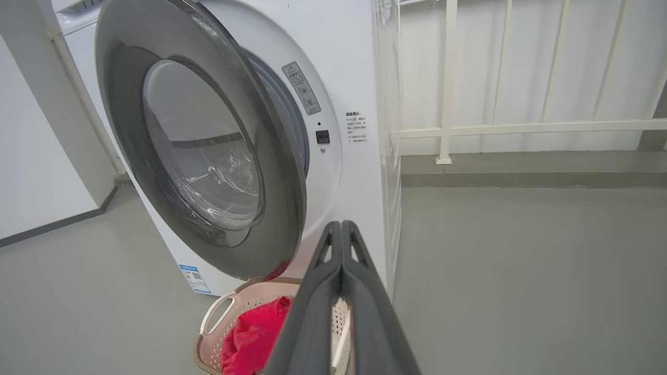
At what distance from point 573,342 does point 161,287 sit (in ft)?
3.999

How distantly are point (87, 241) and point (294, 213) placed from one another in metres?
1.616

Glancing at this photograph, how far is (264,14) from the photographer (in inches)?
14.49

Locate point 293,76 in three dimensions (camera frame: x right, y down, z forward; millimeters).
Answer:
(-63, -218, 418)

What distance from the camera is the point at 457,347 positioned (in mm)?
576

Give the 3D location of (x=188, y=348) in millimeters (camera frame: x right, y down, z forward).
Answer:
(-382, 375, 672)

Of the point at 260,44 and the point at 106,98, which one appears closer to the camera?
the point at 260,44

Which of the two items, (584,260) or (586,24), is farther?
(586,24)

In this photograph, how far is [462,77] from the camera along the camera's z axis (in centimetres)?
122.0

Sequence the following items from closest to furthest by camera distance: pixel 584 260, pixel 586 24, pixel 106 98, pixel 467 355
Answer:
pixel 106 98 → pixel 467 355 → pixel 584 260 → pixel 586 24

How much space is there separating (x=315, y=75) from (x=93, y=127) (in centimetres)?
219.9

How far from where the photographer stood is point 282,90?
0.436 metres

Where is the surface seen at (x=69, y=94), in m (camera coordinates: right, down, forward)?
(-1.730, -0.754, 1.601)

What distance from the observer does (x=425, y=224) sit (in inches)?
40.23

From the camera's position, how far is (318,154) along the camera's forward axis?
1.559 feet

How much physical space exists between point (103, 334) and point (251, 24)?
0.958 metres

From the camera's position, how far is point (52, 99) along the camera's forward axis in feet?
4.780

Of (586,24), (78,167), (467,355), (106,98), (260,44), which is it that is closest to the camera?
(260,44)

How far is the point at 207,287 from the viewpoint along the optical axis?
0.787 metres

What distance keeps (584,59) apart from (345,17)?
1.332 metres

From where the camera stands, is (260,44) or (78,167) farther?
(78,167)

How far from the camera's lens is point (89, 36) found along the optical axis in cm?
47.5

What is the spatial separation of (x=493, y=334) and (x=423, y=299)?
0.587ft
